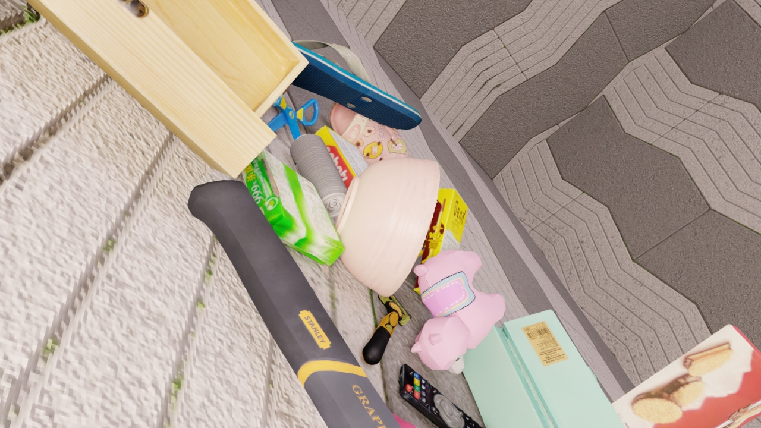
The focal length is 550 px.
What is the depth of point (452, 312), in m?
0.590
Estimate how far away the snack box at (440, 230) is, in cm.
73.9
